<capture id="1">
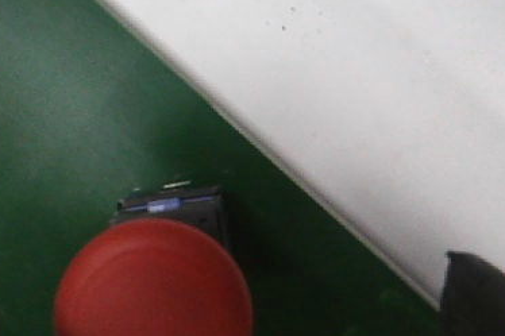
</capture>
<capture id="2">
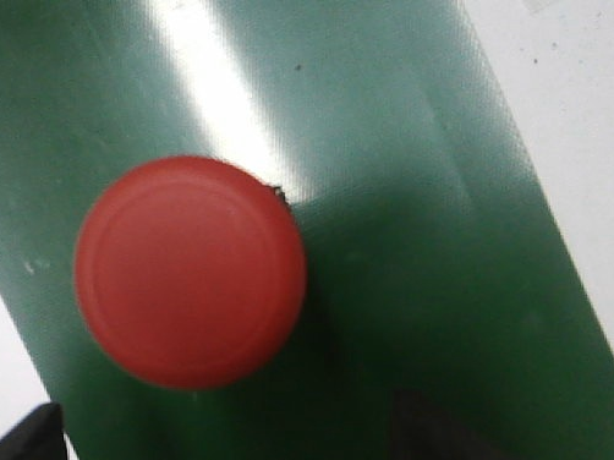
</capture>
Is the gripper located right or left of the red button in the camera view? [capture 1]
right
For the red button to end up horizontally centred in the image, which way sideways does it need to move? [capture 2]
right
